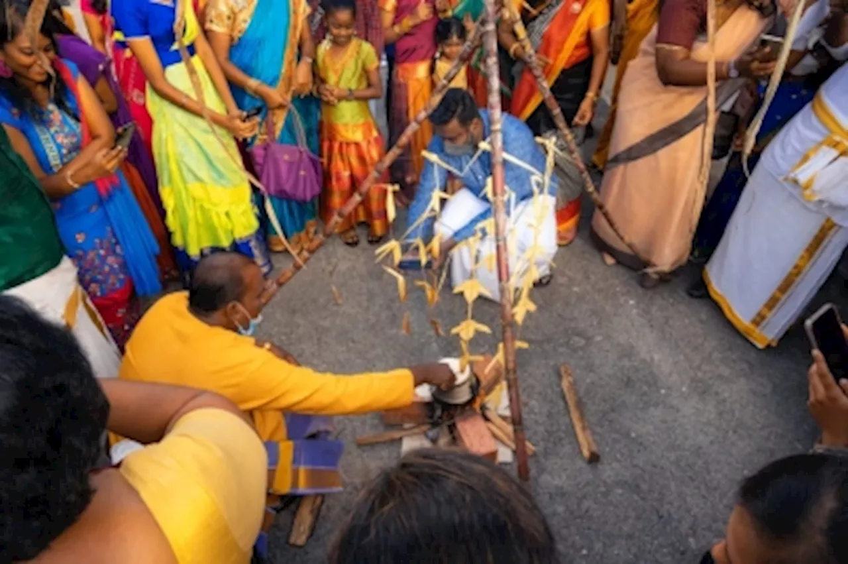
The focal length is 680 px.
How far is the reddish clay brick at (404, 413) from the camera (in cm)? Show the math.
Opposite edges: (379, 415), (428, 412)
Actual size: about 19.9 cm
Size in pixels = sqrt((428 - 379)^2 + (415 - 412)^2) = 49 px
Distance = focal length * actual size / size in pixels = 680 * 19.9 / 49 = 276.2 cm
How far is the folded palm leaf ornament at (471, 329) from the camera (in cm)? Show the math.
Opposite edges: (450, 331), (491, 331)
Actual size: about 15.1 cm
Size in pixels = 491 - 450 = 41 px
Distance = focal length * actual size / size in pixels = 680 * 15.1 / 41 = 250.4 cm
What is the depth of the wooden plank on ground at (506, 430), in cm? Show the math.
Opposite edges: (481, 411), (534, 453)
Actual size: about 27.4 cm
Size in pixels = sqrt((534 - 481)^2 + (453 - 411)^2) = 68 px
Distance = focal length * actual size / size in pixels = 680 * 27.4 / 68 = 274.0 cm
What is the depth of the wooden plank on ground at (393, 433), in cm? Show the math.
Opposite edges: (355, 441), (428, 429)
Actual size: about 30.4 cm
Size in pixels = sqrt((428 - 355)^2 + (441 - 429)^2) = 74 px
Distance = focal length * actual size / size in pixels = 680 * 30.4 / 74 = 279.4 cm
